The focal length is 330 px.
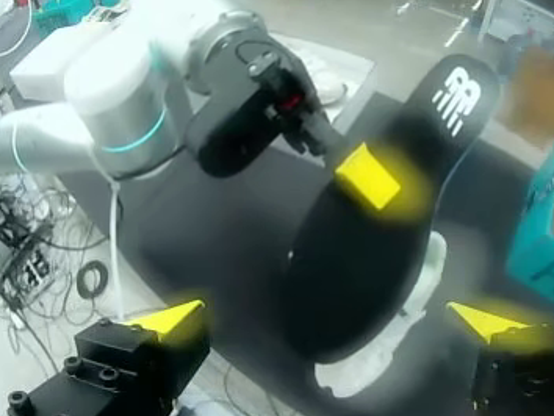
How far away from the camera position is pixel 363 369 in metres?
0.410

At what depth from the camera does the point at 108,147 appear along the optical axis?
1.050ft

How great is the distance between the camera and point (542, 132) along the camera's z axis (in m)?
1.563

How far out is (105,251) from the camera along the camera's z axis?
150.6 centimetres

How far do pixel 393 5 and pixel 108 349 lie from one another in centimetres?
345.9

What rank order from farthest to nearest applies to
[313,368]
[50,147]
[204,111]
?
[313,368]
[50,147]
[204,111]

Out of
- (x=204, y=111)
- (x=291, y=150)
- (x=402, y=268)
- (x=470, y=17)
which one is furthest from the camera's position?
(x=470, y=17)

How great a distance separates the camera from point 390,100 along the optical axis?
0.776m

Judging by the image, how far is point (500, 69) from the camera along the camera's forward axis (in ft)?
6.216

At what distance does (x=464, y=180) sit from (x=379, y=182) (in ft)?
1.786

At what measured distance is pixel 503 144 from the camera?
1.645 metres

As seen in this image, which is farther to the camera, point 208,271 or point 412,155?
point 208,271

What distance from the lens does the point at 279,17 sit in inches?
101.87

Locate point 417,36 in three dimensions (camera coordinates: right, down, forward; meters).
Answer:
(1.131, -1.433, 2.305)

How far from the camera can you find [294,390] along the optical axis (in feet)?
1.530

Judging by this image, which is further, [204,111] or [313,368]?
[313,368]

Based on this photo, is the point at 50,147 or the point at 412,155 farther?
the point at 50,147

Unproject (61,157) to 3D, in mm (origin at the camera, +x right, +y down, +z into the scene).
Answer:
(-266, -55, 339)

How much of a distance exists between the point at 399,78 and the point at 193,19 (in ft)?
6.914

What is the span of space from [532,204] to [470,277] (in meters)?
0.208

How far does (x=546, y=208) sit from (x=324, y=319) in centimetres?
47.6

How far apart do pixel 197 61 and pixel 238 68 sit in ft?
0.167

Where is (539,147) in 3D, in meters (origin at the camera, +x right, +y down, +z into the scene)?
(1.655, -0.367, 1.593)
